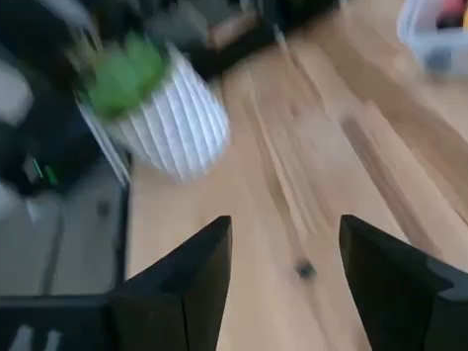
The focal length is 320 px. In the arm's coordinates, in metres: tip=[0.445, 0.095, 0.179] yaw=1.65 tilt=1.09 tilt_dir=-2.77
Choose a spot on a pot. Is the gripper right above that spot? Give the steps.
Pot: pixel (170, 124)
Going straight down, the gripper lands at: (391, 329)
Offset right in the image ≈ -0.177 m
Offset up in the image ≈ 0.217 m
Image right, in the arm's axes = (cos(yaw), sin(yaw)) = (cos(1.65), sin(1.65)) = (-0.079, 0.997)
Image up, in the arm's axes = (-sin(yaw), cos(yaw)) = (-0.997, -0.079)
Move = offset right * image right + offset up * image up = -0.177 * (-0.079, 0.997) + 0.217 * (-0.997, -0.079) = (-0.202, -0.194) m
Goal = tip + move = (0.445, 0.095) + (-0.202, -0.194) = (0.243, -0.099) m
Distance to move = sqrt((-0.202)^2 + (-0.194)^2) = 0.280 m
Lined up (within 0.02 m)? 0.280 >= 0.02, so no
